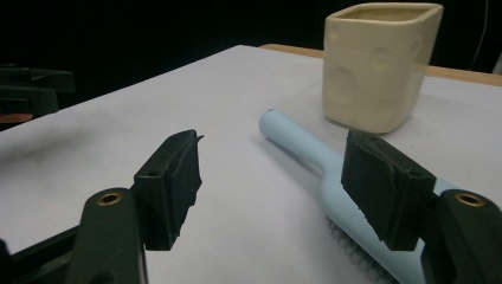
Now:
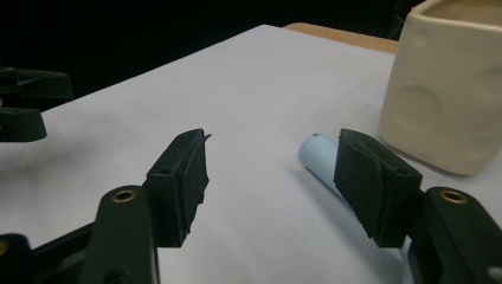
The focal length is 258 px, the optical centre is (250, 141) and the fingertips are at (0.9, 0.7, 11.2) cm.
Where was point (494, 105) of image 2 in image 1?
[385, 73]
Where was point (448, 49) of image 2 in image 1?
[351, 38]
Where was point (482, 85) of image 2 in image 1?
[376, 60]
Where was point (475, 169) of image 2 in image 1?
[388, 128]
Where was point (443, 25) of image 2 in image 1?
[345, 22]
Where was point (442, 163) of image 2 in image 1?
[365, 126]
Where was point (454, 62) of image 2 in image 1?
[356, 46]
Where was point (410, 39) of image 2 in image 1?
[328, 34]
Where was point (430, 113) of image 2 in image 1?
[350, 86]
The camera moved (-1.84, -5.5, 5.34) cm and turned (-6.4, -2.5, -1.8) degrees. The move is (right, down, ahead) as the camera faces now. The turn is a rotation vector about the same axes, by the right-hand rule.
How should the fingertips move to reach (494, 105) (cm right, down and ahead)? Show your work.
Match in image 1: (385, 73)
Lens distortion: small
With the camera's turn undone = (385, 73) rotated by (6.4, 2.5, 1.8) degrees = (408, 44)
Shift in x = 408 − 494 = -86 px
Pixels from centre = 408 − 250 = 158 px
Depth = (focal length × move right − pixels from centre × move ahead) ÷ shift = (258 × (-1.84) − 158 × 5.34) ÷ (-86) = (-474.72 − 843.72) ÷ (-86) = -1318.44 ÷ (-86) = 15.3 cm
Right of the camera = (x − centre x) × depth ÷ focal length = (494 − 250) × 15.3 ÷ 258 = 14.5 cm
Down from the camera = (y − centre y) × depth ÷ focal length = (105 − 141) × 15.3 ÷ 258 = -2.1 cm
Offset = (right, down, depth) − fingertips = (14.5, -2.1, 15.3) − (0.9, 0.7, 11.2) = (13.6, -2.8, 4.1) cm
Is that point where the fingertips would close? no
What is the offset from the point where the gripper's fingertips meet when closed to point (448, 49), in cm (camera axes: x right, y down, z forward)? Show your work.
Match in image 1: (351, 38)
Lens distortion: small
With the camera's turn undone = (351, 38) rotated by (6.4, 2.5, 1.8) degrees = (374, 4)
Shift in x = 374 − 448 = -74 px
Pixels from centre = 374 − 250 = 124 px
Depth = (focal length × move right − pixels from centre × move ahead) ÷ shift = (258 × (-1.84) − 124 × 5.34) ÷ (-74) = (-474.72 − 662.16) ÷ (-74) = -1136.88 ÷ (-74) = 15.4 cm
Right of the camera = (x − centre x) × depth ÷ focal length = (448 − 250) × 15.4 ÷ 258 = 11.8 cm
Down from the camera = (y − centre y) × depth ÷ focal length = (49 − 141) × 15.4 ÷ 258 = -5.5 cm
Offset = (right, down, depth) − fingertips = (11.8, -5.5, 15.4) − (0.9, 0.7, 11.2) = (10.9, -6.2, 4.2) cm
Is that point where the fingertips would close? no
